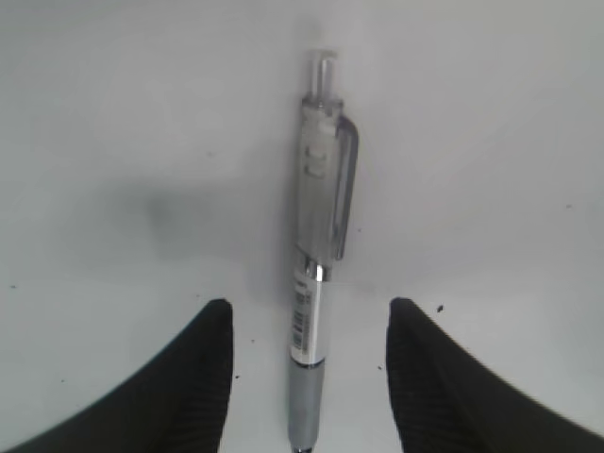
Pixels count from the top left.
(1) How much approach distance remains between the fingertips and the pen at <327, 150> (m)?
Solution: Around 0.014 meters.
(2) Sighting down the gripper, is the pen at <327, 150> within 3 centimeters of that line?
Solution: Nope.
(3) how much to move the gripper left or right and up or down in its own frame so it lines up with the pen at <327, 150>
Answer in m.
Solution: Right 0.004 meters, then up 0.045 meters.
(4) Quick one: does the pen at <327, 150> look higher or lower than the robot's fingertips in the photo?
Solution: Higher.
